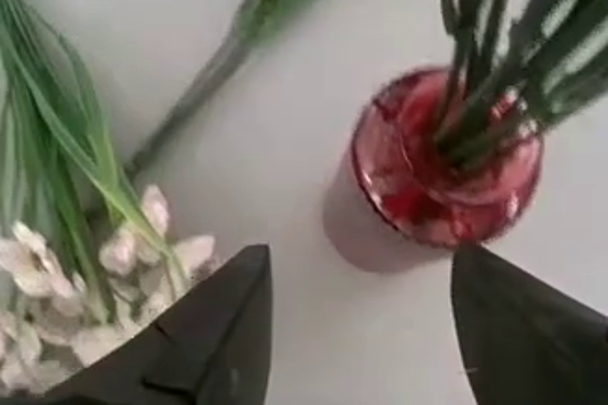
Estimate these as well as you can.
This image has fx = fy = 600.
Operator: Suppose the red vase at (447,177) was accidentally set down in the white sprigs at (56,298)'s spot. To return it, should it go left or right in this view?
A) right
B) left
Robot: A)
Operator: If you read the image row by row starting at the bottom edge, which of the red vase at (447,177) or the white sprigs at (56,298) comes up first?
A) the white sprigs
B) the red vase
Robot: A)
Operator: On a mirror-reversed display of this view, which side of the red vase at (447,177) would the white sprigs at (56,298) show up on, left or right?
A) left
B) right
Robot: B)
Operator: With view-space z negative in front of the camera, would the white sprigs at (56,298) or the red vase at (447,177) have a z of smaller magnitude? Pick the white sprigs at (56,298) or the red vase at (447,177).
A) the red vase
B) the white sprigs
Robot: A)
